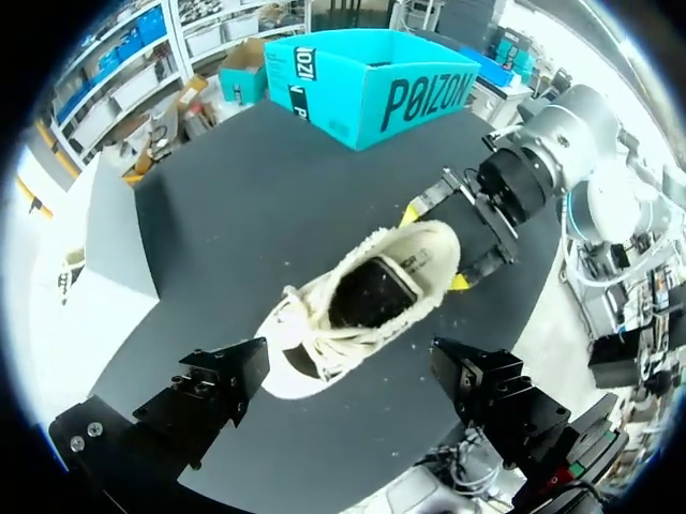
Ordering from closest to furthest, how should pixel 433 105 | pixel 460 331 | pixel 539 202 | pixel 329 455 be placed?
pixel 539 202, pixel 329 455, pixel 460 331, pixel 433 105

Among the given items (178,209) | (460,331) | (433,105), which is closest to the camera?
(460,331)

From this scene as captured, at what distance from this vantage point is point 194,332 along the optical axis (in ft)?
0.740

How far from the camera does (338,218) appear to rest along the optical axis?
294mm

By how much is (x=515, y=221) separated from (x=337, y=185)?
0.779ft

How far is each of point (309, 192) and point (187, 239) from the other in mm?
196

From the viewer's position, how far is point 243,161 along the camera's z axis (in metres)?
0.325

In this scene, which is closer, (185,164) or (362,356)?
(362,356)

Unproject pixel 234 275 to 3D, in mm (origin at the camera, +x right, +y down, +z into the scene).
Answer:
(-143, 15, 257)

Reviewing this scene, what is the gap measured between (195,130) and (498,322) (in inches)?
74.86

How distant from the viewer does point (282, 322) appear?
17.6cm

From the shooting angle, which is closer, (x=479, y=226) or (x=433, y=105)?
(x=479, y=226)

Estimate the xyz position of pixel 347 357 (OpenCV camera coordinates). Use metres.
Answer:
(-0.001, 0.071, 0.163)

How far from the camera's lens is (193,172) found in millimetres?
314

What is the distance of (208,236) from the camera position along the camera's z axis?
27.4cm

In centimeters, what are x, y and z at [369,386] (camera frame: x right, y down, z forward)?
(2.2, 13.5, 22.3)

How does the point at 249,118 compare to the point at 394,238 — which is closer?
the point at 394,238

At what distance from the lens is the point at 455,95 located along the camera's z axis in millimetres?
369

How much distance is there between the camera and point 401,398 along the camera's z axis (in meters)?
0.219

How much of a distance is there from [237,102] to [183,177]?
1.541m

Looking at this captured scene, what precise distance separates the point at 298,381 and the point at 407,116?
0.431 m

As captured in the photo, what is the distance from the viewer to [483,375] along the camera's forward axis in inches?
2.41

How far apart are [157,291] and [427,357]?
0.372 meters
